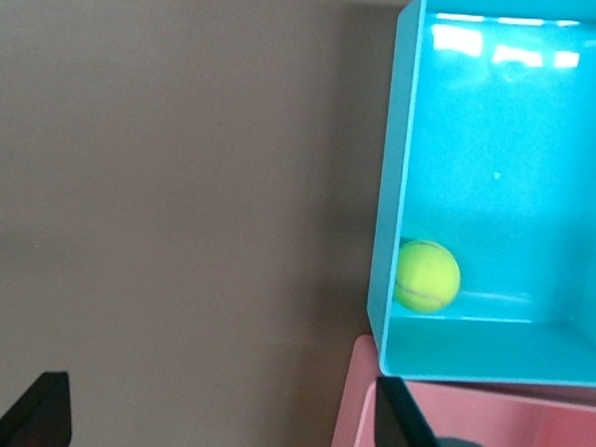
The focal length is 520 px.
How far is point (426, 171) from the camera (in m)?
0.47
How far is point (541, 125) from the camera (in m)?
0.48
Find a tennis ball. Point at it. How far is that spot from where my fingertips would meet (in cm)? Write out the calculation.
Where the fingertips would meet: pixel (226, 387), depth ≈ 16.4 cm
Tennis ball: pixel (427, 277), depth ≈ 43.9 cm
Forward = object depth - fingertip depth = 43.9 - 16.4 = 27.5 cm
Right of the fingertips ≈ 15.2 cm
Down from the fingertips ≈ 0.7 cm
Total distance = √(forward² + right² + down²) = √(27.5² + 15.2² + 0.7²) = 31.4 cm
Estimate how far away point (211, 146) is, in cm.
45.8
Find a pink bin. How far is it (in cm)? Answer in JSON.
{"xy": [526, 444], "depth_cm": 54.1}
